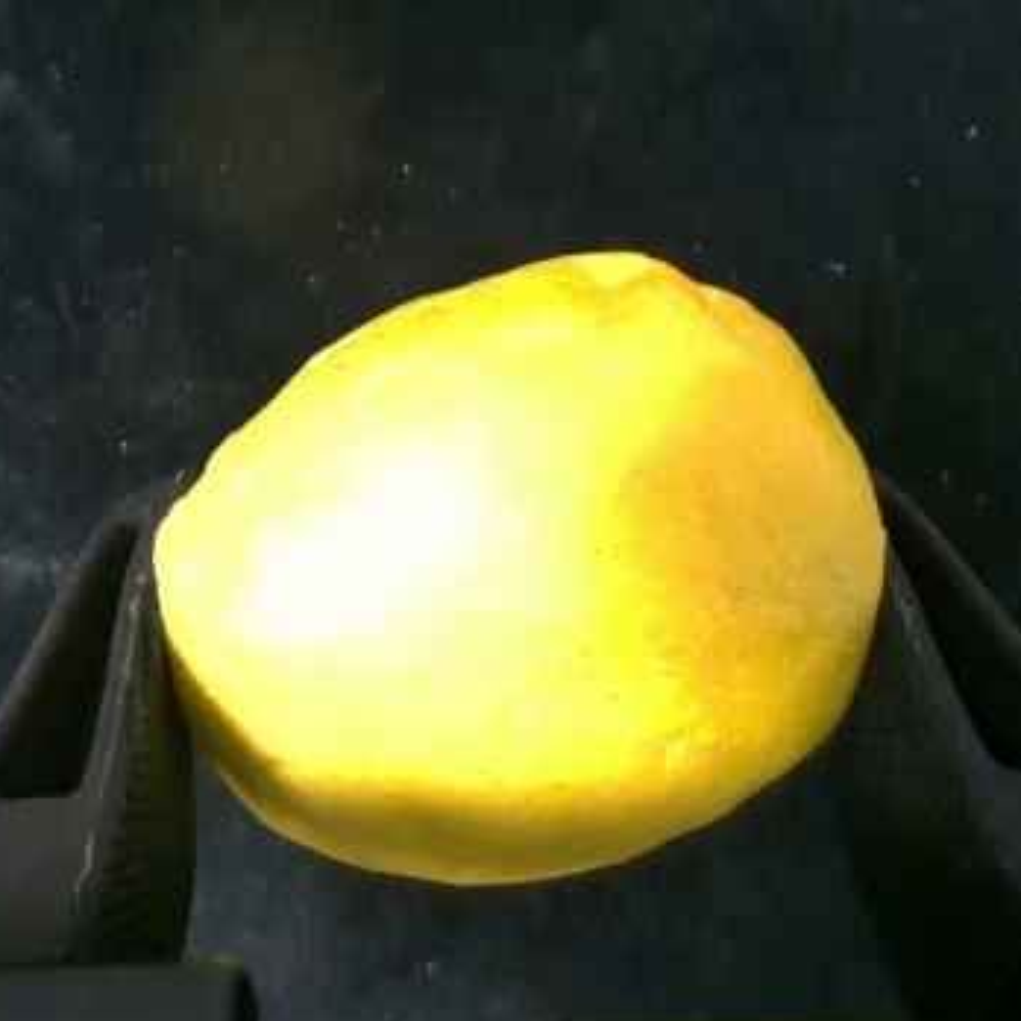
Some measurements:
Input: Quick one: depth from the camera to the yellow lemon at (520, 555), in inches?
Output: Roughly 3.1 inches
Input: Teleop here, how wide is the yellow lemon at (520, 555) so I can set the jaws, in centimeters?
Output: Roughly 6.9 centimeters
